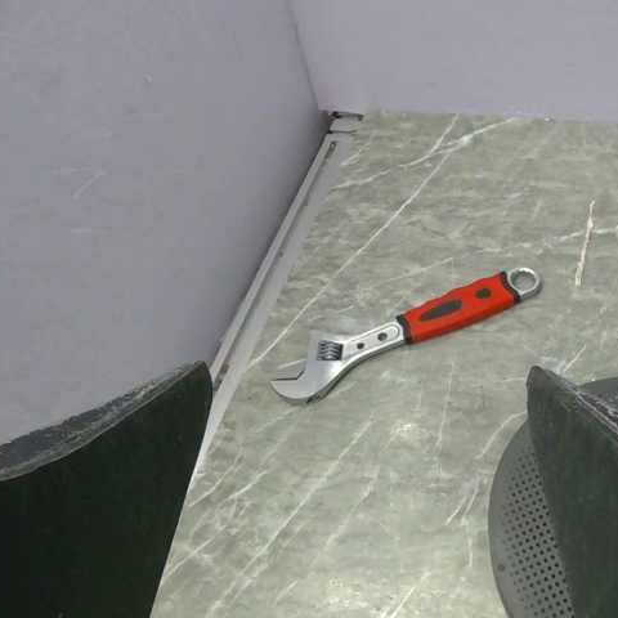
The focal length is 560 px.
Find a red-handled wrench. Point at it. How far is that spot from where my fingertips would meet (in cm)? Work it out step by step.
Where the fingertips would meet: pixel (365, 377), depth ≈ 14.9 cm
Red-handled wrench: pixel (304, 379), depth ≈ 48.2 cm
Ahead = object depth - fingertip depth = 48.2 - 14.9 = 33.3 cm
Right of the fingertips ≈ -6.7 cm
Down from the fingertips ≈ 4.0 cm
Total distance = √(ahead² + right² + down²) = √(33.3² + (-6.7)² + 4.0²) = 34.2 cm
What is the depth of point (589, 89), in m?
0.59
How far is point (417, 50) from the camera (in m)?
0.61
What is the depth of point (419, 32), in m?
0.59
